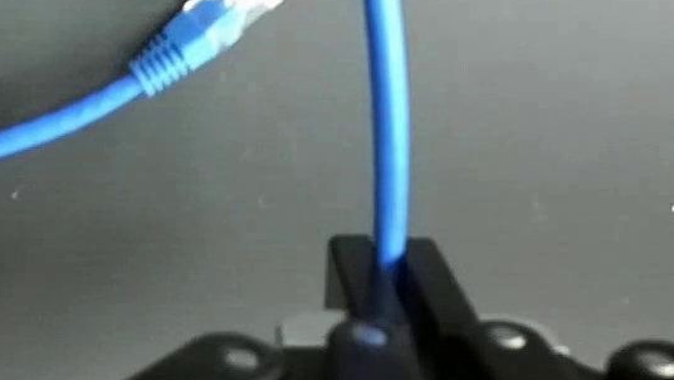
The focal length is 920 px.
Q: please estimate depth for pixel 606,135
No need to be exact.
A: 0.30m
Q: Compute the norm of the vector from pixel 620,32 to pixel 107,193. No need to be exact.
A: 0.16m
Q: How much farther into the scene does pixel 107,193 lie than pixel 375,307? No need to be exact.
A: 0.09m
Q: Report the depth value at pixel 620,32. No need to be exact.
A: 0.29m
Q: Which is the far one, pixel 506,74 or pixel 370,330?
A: Pixel 506,74
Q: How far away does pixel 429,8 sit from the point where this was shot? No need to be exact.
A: 0.25m
